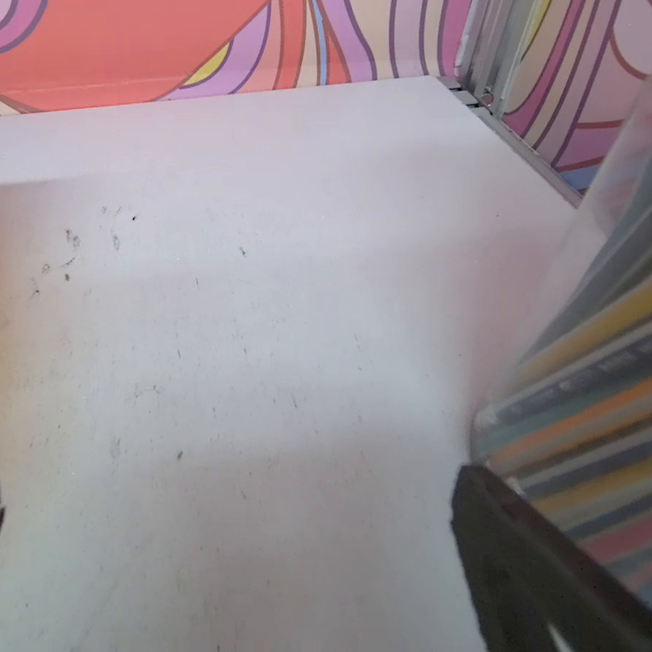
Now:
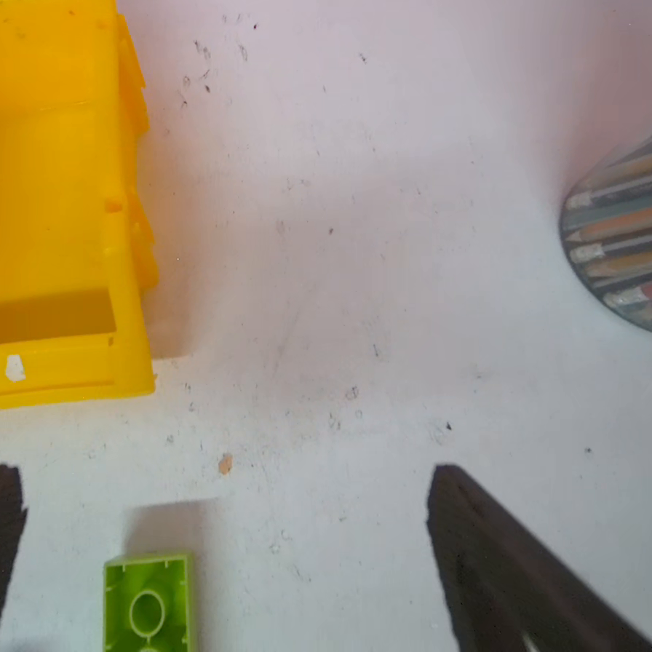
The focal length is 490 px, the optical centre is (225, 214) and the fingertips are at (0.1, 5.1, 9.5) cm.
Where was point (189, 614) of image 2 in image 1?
out of view
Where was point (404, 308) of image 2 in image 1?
[266, 576]
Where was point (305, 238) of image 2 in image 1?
[145, 465]
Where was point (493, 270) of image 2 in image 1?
[390, 516]
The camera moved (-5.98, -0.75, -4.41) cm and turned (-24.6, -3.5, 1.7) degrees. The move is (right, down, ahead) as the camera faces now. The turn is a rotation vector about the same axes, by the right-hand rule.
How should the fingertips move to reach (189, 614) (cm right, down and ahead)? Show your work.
In image 1: out of view, so can't triangulate
Estimated depth ≈ 18.2 cm
Right of the camera ≈ -1.4 cm
Down from the camera ≈ 13.9 cm
Offset = (right, down, depth) - fingertips = (-1.4, 13.9, 18.2) - (0.1, 5.1, 9.5) = (-1.5, 8.8, 8.7) cm
Between the fingers? no
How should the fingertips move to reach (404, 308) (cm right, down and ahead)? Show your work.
In image 1: (266, 576)
Lens distortion: small
Corrected for the turn = (266, 576) rotated by (24.6, 3.5, -1.7) degrees = (293, 317)
Parallax in x = 293 - 404 = -111 px
Pixels from centre = 293 - 225 = 68 px
Depth = (focal length × move right - pixels from centre × move ahead) / parallax = (490 × (-5.98) - 68 × (-4.41)) / (-111) = (-2930.2 - (-299.88)) / (-111) = -2630.32 / (-111) = 23.7 cm
Right of the camera ≈ 8.7 cm
Down from the camera ≈ 4.2 cm
Offset = (right, down, depth) - fingertips = (8.7, 4.2, 23.7) - (0.1, 5.1, 9.5) = (8.6, -0.9, 14.2) cm
Between the fingers? no
